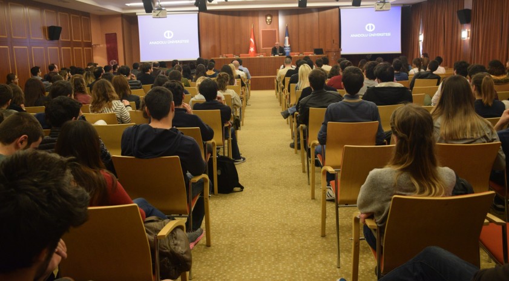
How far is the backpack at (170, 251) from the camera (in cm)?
222.9
